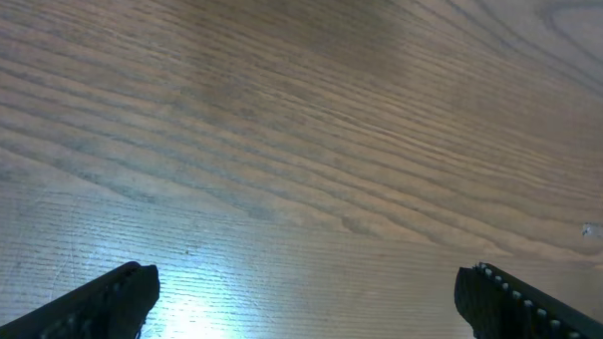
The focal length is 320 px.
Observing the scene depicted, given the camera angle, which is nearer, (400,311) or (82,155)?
(82,155)

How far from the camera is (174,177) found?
234mm

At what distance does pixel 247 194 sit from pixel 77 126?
121 millimetres

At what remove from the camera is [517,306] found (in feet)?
0.238

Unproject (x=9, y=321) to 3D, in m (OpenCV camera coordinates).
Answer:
(-0.192, 0.100, 0.218)

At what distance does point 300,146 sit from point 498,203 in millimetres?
221

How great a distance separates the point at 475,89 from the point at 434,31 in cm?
6.9

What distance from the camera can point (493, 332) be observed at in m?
0.083

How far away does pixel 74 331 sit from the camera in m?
0.068

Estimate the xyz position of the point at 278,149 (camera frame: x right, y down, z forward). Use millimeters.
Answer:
(-18, -16, 252)

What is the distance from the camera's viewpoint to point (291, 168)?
257 mm

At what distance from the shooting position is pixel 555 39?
1.037ft

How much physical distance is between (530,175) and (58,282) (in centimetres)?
42.8

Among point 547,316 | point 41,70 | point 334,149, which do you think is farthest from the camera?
point 334,149

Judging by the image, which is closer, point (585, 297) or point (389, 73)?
point (389, 73)

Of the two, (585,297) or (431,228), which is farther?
(585,297)

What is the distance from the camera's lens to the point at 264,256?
26.2 cm

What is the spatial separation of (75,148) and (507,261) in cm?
40.7

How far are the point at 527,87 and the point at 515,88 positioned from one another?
0.053 ft

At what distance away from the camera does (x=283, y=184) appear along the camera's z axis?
25.7cm

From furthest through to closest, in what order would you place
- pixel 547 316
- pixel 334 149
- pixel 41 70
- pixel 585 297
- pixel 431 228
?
pixel 585 297, pixel 431 228, pixel 334 149, pixel 41 70, pixel 547 316

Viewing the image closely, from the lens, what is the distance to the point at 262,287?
0.869 ft

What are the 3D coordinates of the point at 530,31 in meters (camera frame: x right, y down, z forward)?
(0.224, -0.135, 0.306)
